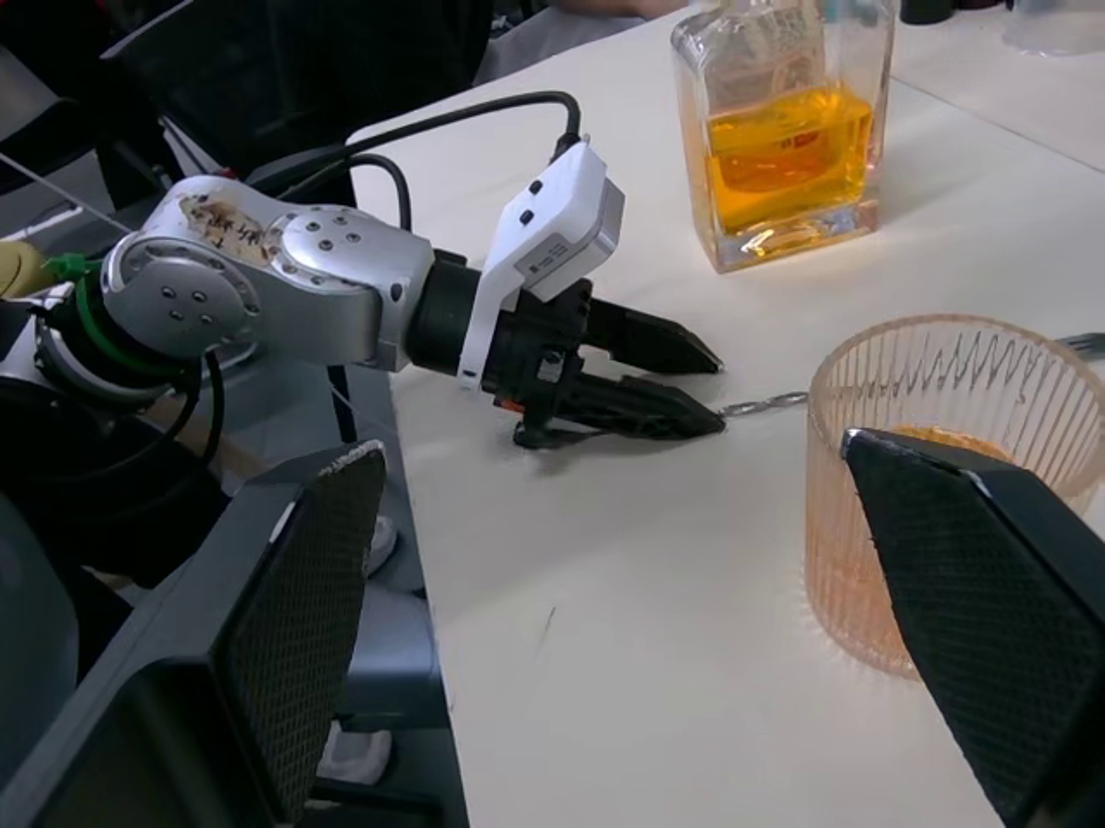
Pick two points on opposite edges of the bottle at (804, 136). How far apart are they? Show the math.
Physical span: about 9.5 cm
Edges: (682, 136), (881, 136)
Span in the image = 881 - 682 = 199 px
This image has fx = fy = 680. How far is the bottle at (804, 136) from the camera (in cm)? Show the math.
Distance from the camera = focal length * physical span / span in the image = 680 * 9.5 / 199 = 32.5 cm
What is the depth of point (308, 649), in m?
0.072
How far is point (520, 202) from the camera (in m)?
0.247
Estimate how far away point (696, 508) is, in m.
0.276
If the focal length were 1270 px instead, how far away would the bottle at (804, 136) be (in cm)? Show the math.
Distance from the camera = focal length * physical span / span in the image = 1270 * 9.5 / 199 = 60.6 cm
